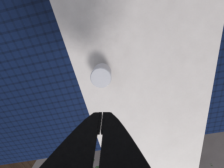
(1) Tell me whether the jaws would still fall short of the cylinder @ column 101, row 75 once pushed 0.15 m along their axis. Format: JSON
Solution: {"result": false}
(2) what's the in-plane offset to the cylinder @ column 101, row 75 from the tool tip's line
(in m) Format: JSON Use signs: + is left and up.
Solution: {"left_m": 0.006, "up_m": 0.017}
